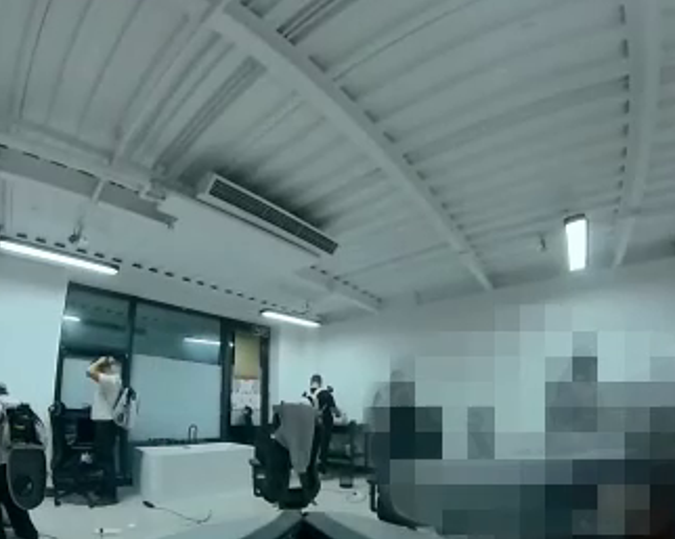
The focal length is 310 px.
From the surface at (x=418, y=137), how far is the surface at (x=418, y=277)?
a. 2.56 m
b. 3.60 m
c. 7.13 m
d. 5.07 m
a.
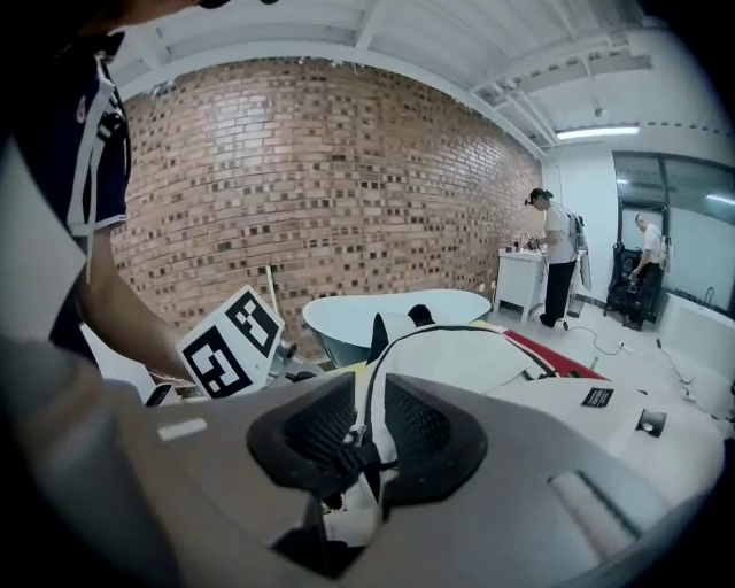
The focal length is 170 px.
From the surface at (x=505, y=159), how far is the surface at (x=306, y=236)?
a. 0.96 m
b. 1.54 m
c. 2.46 m
c.
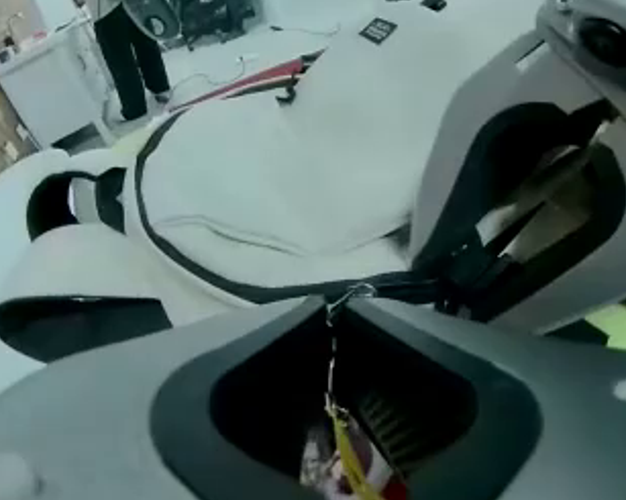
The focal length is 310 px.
From the surface at (x=80, y=141), how far is the surface at (x=215, y=19)?
a. 1.99 m
b. 4.21 m
a.
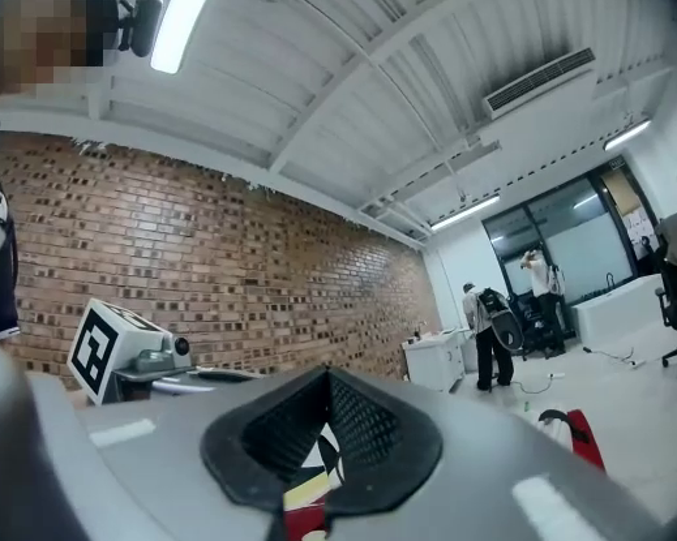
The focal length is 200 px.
From the surface at (x=496, y=217), how far is the surface at (x=253, y=162)?
a. 7.28 m
b. 4.19 m
c. 12.64 m
b.
